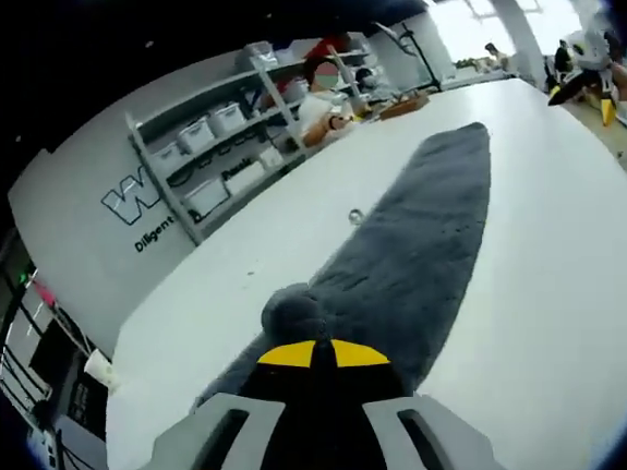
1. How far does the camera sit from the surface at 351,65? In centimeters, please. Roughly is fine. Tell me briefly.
The surface at 351,65 is at a depth of 356 centimeters.
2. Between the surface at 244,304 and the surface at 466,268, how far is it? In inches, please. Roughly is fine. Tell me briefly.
The distance of the surface at 466,268 from the surface at 244,304 is about 11 inches.
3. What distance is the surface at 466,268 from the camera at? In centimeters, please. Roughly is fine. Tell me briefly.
In camera coordinates, the surface at 466,268 has a depth of 17 centimeters.
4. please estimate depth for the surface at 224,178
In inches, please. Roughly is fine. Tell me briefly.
The estimated depth of the surface at 224,178 from the camera is 101 inches.
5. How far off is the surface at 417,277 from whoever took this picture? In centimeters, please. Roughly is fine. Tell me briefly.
The estimated depth of the surface at 417,277 from the camera is 18 centimeters.
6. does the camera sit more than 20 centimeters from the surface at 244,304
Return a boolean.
true
